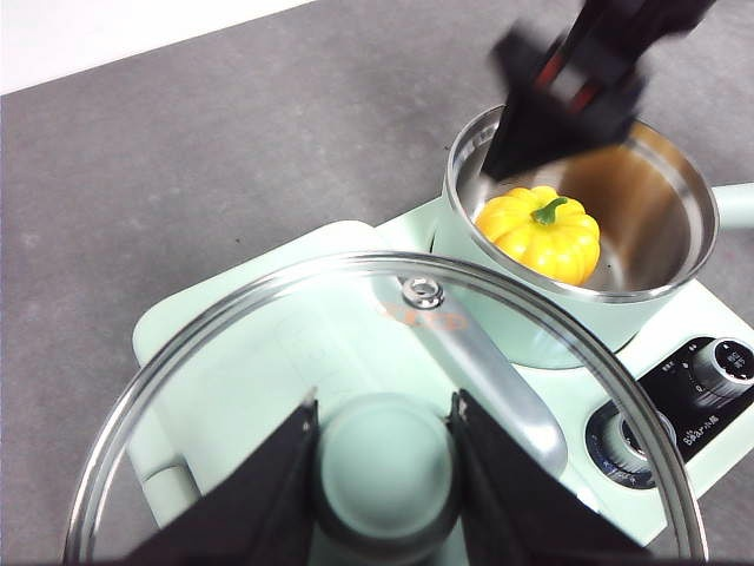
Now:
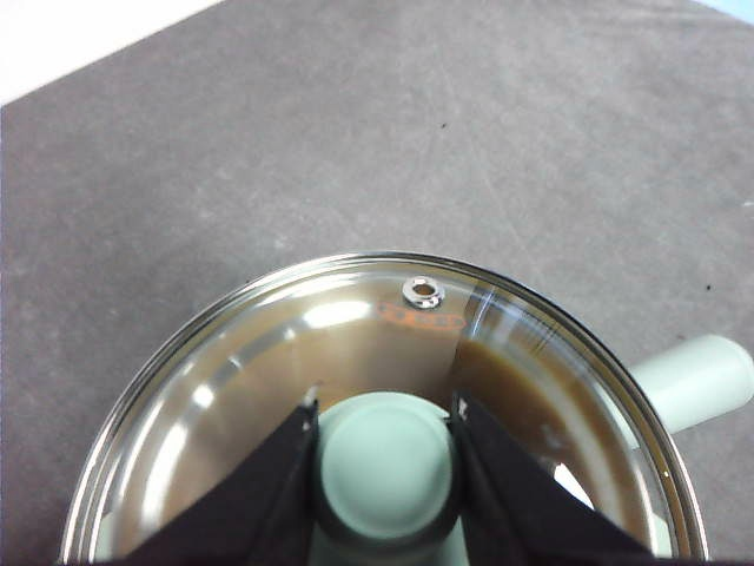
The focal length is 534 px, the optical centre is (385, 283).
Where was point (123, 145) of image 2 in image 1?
[365, 50]
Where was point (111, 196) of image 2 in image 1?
[358, 80]
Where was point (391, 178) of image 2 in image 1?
hidden
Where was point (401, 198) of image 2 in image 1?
hidden
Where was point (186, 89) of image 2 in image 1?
[410, 22]
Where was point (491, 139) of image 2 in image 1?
hidden
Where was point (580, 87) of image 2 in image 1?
[711, 69]
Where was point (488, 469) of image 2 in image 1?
on the gripper
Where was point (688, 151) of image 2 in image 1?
out of view
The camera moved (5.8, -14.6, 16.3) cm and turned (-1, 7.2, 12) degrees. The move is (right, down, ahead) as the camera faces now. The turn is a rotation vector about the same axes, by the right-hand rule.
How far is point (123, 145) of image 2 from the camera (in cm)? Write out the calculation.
In image 1: (365, 50)
Lens distortion: small
Corrected for the turn = (365, 50) rotated by (1, -7.2, -12) degrees = (247, 51)
Parallax in x = 247 - 123 = 124 px
Pixels from centre = 247 - 385 = -138 px
Depth = (focal length * move right - pixels from centre * move ahead) / parallax = (534 * 5.8 - (-138) * 16.3) / 124 = (3097.2 - (-2249.4)) / 124 = 5346.6 / 124 = 43.1 cm
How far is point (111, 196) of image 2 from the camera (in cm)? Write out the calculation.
In image 1: (358, 80)
Lens distortion: small
Corrected for the turn = (358, 80) rotated by (1, -7.2, -12) degrees = (246, 83)
Parallax in x = 246 - 111 = 135 px
Pixels from centre = 246 - 385 = -139 px
Depth = (focal length * move right - pixels from centre * move ahead) / parallax = (534 * 5.8 - (-139) * 16.3) / 135 = (3097.2 - (-2265.7)) / 135 = 5362.9 / 135 = 39.7 cm
